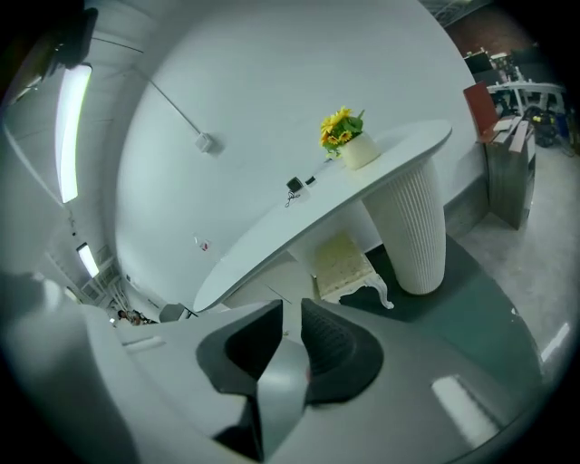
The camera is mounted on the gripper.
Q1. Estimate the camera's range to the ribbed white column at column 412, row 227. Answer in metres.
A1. 0.349

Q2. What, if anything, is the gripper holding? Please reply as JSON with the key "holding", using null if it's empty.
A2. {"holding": null}

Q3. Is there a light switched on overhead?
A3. Yes, there are bright strip lights glowing overhead.

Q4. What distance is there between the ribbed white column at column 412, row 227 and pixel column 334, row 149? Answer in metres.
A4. 0.346

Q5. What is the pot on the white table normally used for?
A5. It is normally used for holding plants or flowers.

